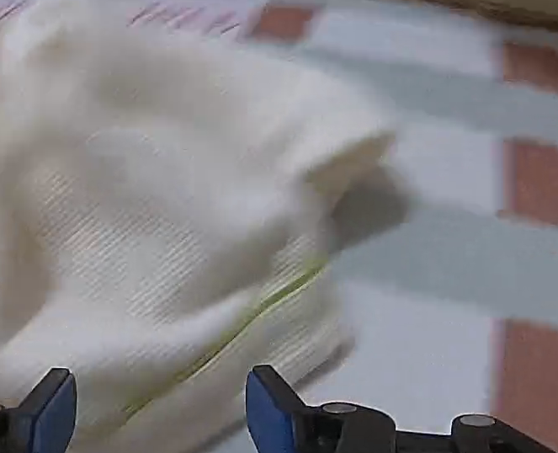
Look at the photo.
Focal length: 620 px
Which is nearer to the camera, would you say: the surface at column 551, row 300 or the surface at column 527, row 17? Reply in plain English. Checking the surface at column 551, row 300 against the surface at column 527, row 17, the one with less depth is the surface at column 551, row 300.
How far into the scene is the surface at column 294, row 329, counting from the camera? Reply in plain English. Along the camera's viewing axis, the surface at column 294, row 329 is 0.221 metres out.
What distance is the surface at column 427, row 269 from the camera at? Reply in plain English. The z-distance from the camera to the surface at column 427, row 269 is 0.271 metres.
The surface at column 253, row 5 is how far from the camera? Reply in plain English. The surface at column 253, row 5 sits 0.463 metres from the camera.
